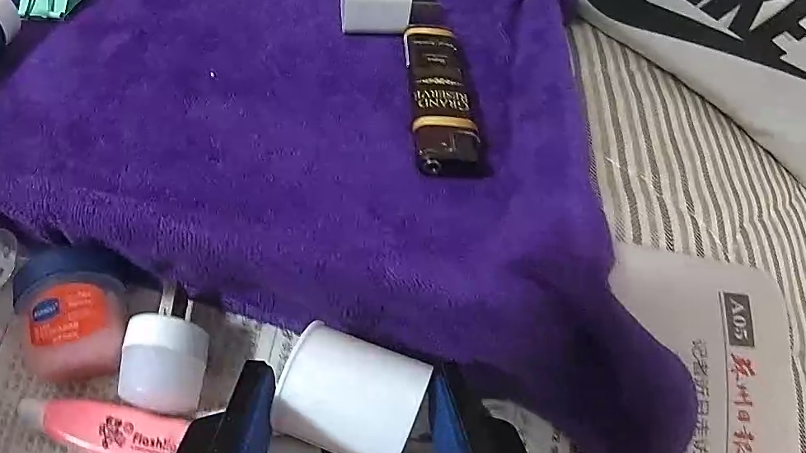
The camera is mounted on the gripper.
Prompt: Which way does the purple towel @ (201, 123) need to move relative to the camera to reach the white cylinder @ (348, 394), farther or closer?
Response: closer

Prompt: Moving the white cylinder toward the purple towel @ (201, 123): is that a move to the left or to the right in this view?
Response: left

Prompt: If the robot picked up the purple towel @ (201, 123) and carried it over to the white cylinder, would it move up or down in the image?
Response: down

